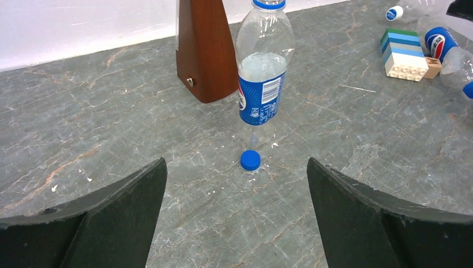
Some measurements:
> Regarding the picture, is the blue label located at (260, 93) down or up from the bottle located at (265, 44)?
down
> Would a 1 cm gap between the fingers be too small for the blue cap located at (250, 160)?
Yep.
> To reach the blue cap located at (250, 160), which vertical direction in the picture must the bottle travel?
down
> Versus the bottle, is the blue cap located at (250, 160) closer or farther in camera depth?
farther
